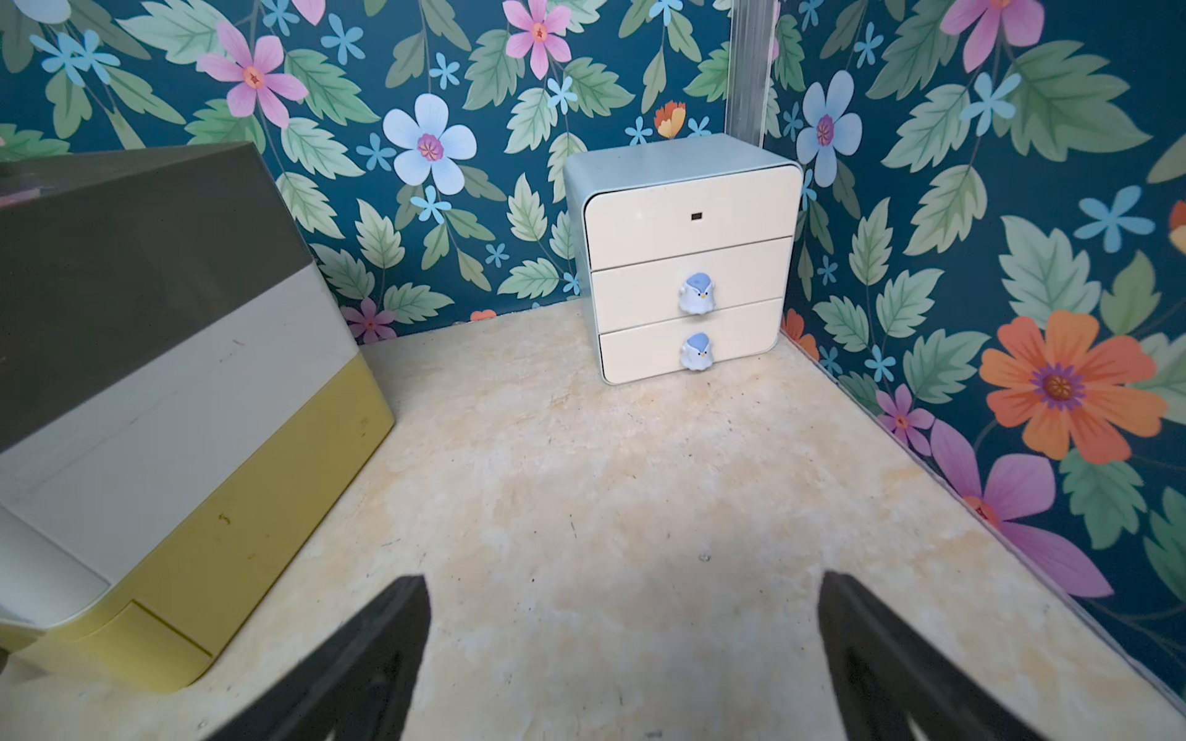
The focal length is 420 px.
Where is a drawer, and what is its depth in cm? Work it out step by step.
Pixel: (640, 351)
Opposite edges: (601, 360), (779, 322)
Apparent size = sqrt((779 - 601)^2 + (360 - 322)^2) = 182 px
Actual size ≈ 17.6 cm
Depth = focal length * actual size / apparent size = 420 * 17.6 / 182 = 40.6 cm
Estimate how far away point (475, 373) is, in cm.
42.5
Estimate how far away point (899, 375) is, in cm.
35.1
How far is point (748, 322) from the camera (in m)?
0.391
